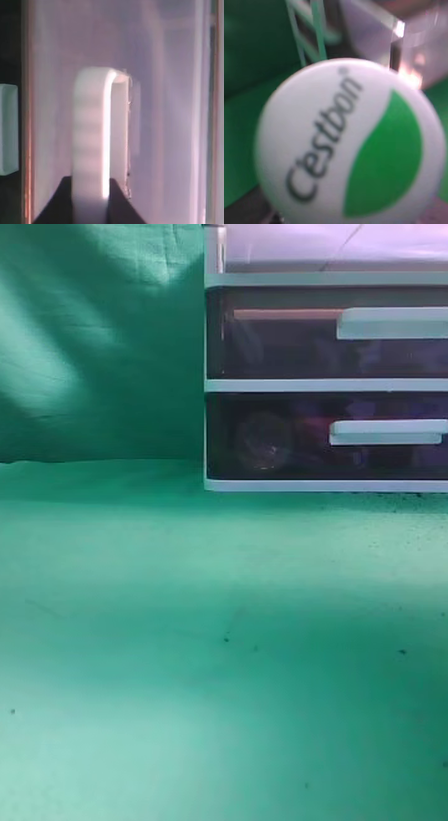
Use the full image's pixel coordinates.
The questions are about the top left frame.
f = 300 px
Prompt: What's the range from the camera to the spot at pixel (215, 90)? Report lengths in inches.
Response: 11.1

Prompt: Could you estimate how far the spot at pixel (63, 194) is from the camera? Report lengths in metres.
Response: 0.097

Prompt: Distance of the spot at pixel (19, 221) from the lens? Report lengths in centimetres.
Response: 33.7

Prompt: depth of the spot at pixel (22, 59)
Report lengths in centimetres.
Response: 33.2

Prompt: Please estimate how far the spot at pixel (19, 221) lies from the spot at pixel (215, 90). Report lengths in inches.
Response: 9.9

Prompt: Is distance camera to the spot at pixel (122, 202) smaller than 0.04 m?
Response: no

